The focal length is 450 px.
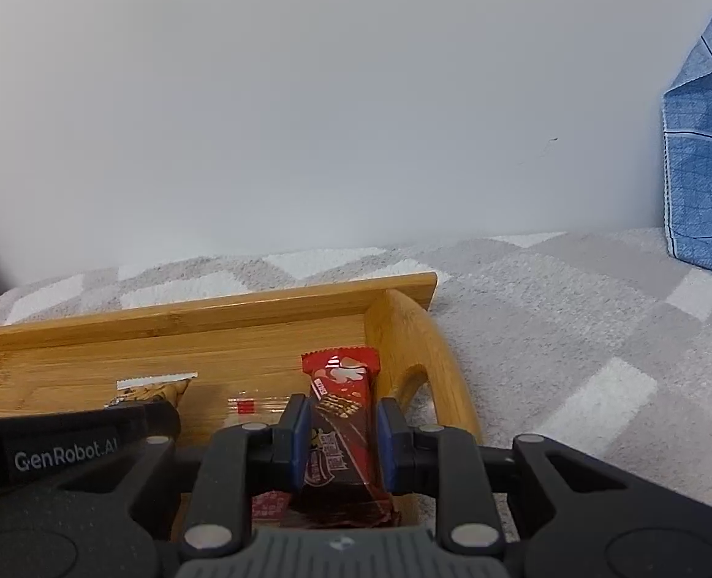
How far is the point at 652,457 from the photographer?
157 millimetres

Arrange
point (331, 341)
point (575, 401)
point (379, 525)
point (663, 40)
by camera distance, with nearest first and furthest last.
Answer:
point (379, 525) → point (575, 401) → point (331, 341) → point (663, 40)

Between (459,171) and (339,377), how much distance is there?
0.26 meters

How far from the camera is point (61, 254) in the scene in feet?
1.48

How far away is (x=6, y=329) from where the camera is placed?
0.27 meters

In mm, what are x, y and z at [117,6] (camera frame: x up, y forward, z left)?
(255, 311, 211)

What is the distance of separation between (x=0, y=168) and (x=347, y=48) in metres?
0.41

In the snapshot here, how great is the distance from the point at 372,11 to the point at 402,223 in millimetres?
192

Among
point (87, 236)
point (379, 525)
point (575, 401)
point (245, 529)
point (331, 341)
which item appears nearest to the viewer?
point (245, 529)

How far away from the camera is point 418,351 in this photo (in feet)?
0.61

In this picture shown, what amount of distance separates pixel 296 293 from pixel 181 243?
0.773 ft

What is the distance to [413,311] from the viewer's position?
0.692ft

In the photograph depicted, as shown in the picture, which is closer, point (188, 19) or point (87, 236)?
point (188, 19)

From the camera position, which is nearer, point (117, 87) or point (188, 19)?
point (188, 19)

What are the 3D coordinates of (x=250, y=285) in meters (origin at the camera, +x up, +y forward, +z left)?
(0.003, 0.354, 0.083)

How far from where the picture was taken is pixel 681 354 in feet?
0.69

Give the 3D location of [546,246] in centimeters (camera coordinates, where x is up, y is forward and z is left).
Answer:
(3.6, 35.6, -15.8)

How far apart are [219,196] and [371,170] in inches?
5.68

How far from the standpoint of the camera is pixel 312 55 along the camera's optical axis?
341 millimetres

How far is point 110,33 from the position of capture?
32.4 cm

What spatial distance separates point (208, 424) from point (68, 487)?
13.7 cm

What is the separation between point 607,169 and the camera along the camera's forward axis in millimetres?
376
